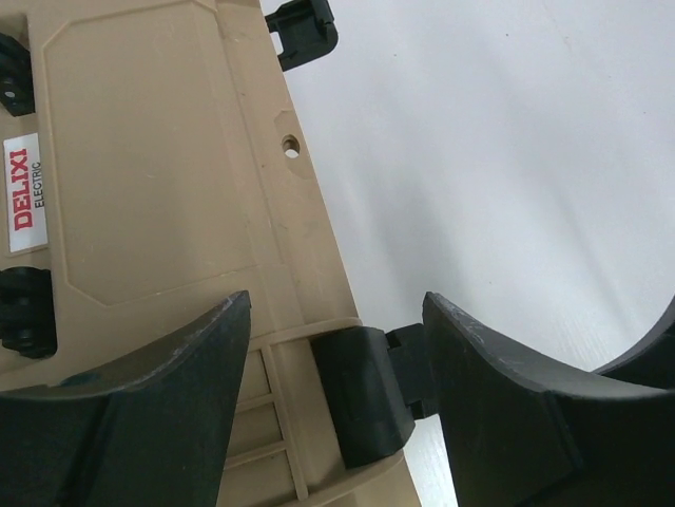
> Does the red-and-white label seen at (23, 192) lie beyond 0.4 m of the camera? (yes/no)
no
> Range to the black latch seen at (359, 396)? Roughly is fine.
about 0.16 m
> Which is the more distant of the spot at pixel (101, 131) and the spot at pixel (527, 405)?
the spot at pixel (101, 131)
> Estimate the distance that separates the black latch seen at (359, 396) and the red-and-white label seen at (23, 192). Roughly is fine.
about 0.18 m
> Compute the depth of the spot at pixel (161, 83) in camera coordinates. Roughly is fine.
about 0.19 m
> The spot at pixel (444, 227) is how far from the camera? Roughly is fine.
about 0.39 m
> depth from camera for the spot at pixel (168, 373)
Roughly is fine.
about 0.08 m
